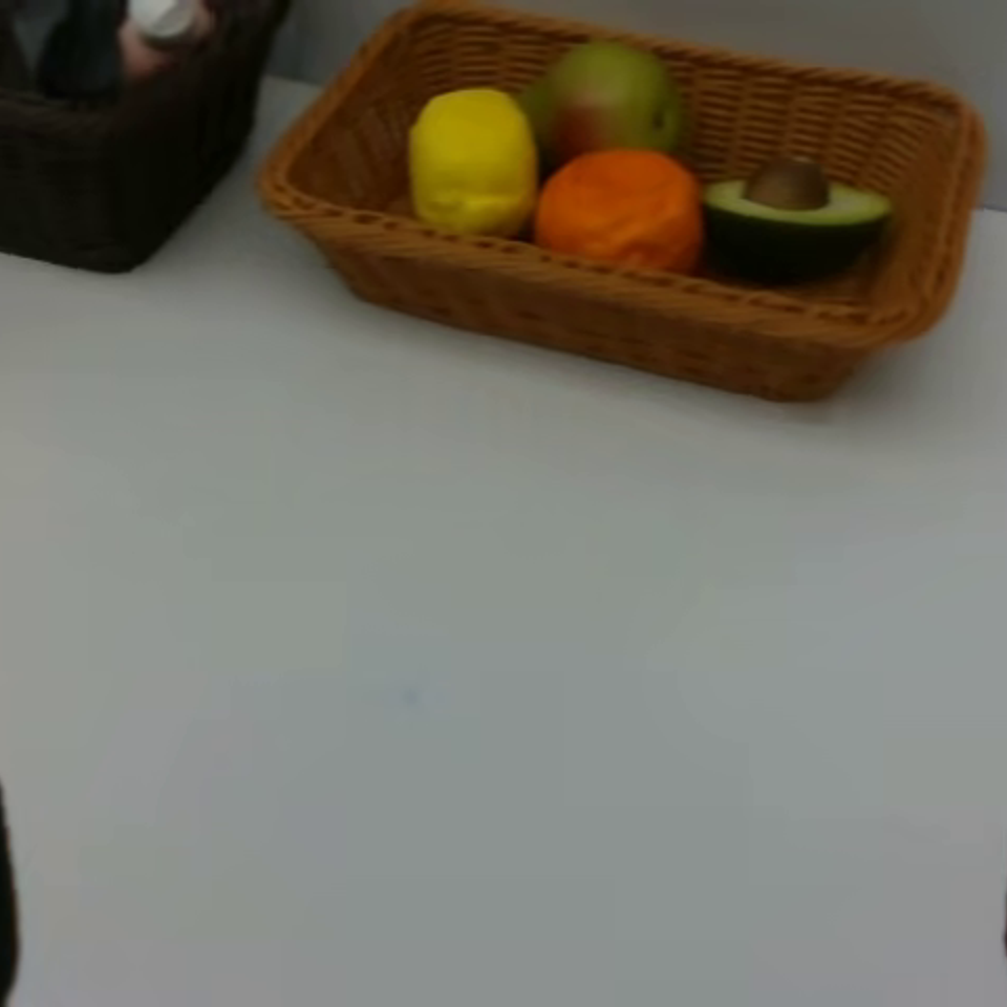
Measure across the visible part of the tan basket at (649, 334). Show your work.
True size ≈ 29.3 cm
Opposite edges: (283, 135), (961, 262)
Size in the image = √((961 − 283)² + (262 − 135)²) = 690 px
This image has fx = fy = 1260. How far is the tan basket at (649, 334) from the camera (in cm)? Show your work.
Depth = focal length × true size ÷ size in the image = 1260 × 29.3 ÷ 690 = 53.5 cm
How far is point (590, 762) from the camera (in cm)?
43.2
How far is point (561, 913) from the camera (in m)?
0.396
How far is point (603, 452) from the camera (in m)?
0.535
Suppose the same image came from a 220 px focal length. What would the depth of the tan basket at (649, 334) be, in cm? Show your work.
Depth = focal length × true size ÷ size in the image = 220 × 29.3 ÷ 690 = 9.3 cm
